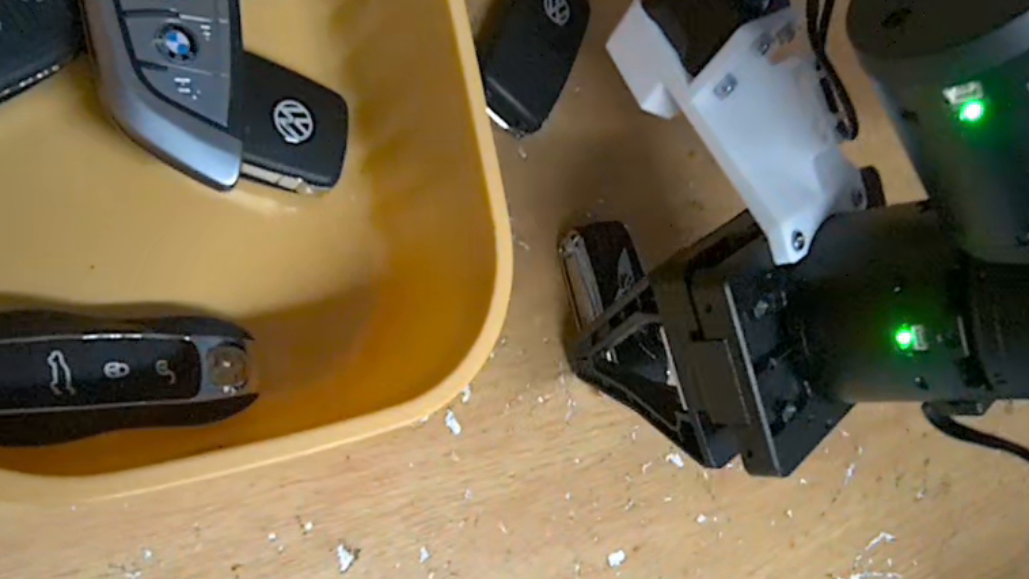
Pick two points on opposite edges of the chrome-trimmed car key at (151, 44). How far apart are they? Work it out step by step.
Real size ~ 3.8 cm
Edge pixels: (95, 53), (239, 31)
Size in the image = sqrt((239 - 95)**2 + (53 - 31)**2) = 146 px
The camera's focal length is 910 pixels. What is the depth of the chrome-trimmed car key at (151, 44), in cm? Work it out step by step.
Depth = focal length * real size / size in the image = 910 * 3.8 / 146 = 23.7 cm
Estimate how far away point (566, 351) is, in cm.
36.3
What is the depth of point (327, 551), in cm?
29.5
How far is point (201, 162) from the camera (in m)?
0.254
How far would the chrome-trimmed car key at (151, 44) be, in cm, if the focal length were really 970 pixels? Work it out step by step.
Depth = focal length * real size / size in the image = 970 * 3.8 / 146 = 25.2 cm
